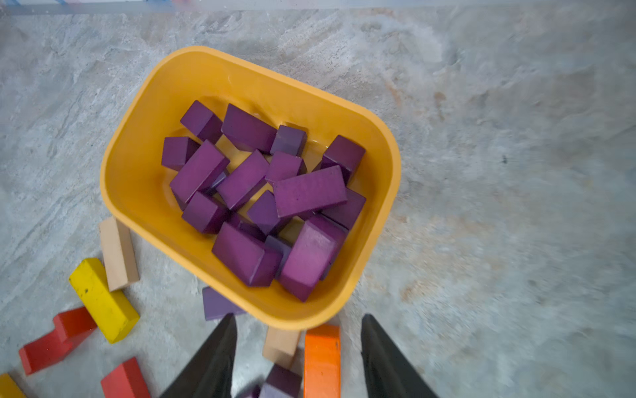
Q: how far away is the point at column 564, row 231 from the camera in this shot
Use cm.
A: 18.3 centimetres.
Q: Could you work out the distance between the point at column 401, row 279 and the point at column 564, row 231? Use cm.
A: 13.6 centimetres.
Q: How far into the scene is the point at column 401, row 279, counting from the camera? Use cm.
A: 19.5 centimetres.
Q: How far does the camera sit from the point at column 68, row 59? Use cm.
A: 31.6 centimetres.
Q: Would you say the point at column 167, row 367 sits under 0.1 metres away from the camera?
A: No.
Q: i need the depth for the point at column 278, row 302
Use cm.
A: 16.4 centimetres.
